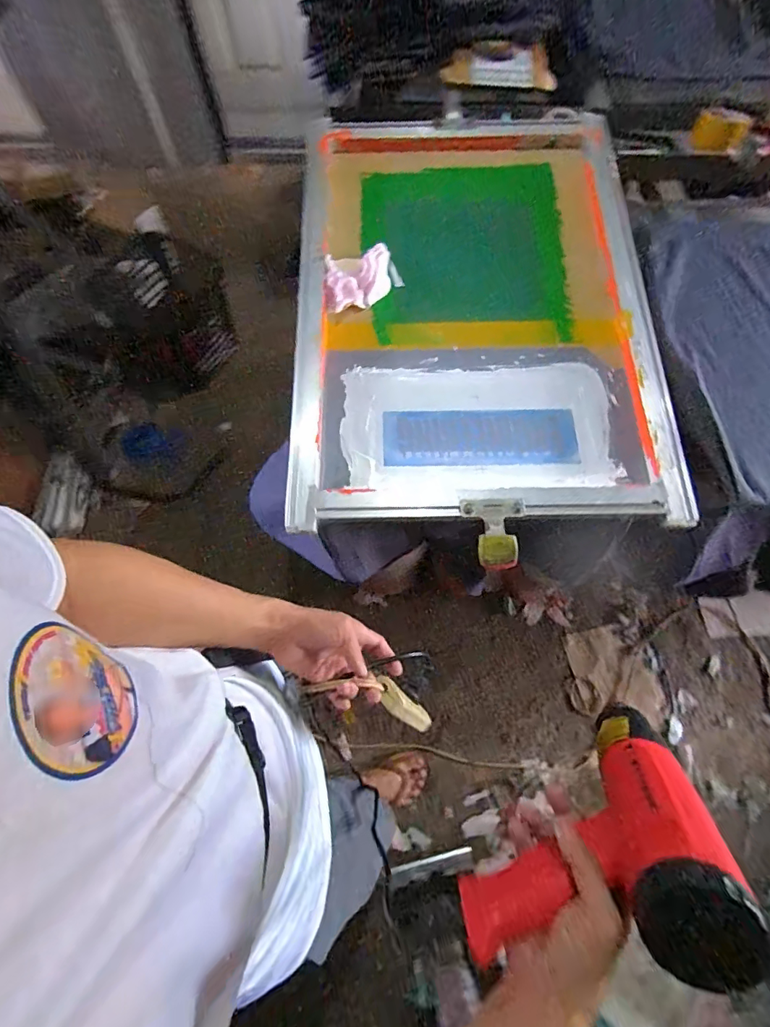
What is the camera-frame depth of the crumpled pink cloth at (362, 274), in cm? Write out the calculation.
Opposite edges: (383, 243), (330, 314)
Physical size across the line of sight ≈ 14.2 cm
Size in the image = √((383 − 330)² + (314 − 243)²) = 89 px
Focal length ≈ 450 px
Depth = focal length × physical size / size in the image = 450 × 14.2 / 89 = 71.8 cm
